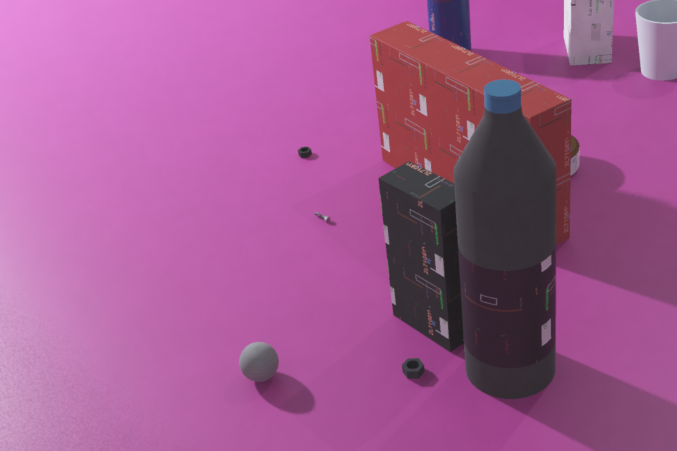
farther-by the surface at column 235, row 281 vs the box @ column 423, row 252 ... 19 centimetres.
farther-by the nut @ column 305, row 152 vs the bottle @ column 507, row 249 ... 51 centimetres.
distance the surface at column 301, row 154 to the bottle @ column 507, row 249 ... 56 centimetres.
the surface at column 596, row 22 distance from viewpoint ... 150 centimetres.
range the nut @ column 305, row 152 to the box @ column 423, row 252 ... 43 centimetres.
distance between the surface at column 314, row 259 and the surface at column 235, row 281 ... 10 centimetres.
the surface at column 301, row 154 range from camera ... 141 centimetres.
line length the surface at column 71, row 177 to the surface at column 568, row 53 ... 75 centimetres.
